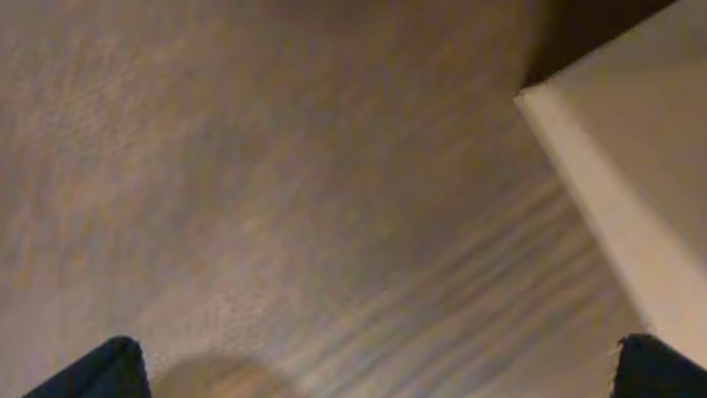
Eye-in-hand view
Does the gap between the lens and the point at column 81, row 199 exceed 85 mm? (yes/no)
yes
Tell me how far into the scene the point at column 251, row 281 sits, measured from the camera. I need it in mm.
approximately 168 mm
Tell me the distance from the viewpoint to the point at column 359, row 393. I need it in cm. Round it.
approximately 17 cm
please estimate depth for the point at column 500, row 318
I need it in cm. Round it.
approximately 17 cm
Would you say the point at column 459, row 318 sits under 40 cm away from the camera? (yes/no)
yes
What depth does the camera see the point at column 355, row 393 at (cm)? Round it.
approximately 17 cm
